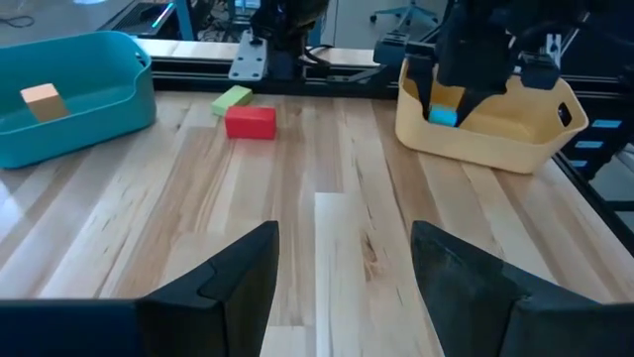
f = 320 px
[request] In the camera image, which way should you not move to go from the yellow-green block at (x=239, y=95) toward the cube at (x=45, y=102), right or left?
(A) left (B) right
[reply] B
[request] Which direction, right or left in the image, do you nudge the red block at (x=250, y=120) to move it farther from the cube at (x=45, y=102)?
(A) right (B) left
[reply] A
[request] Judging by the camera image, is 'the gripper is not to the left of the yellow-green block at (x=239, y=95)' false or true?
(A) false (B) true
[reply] B
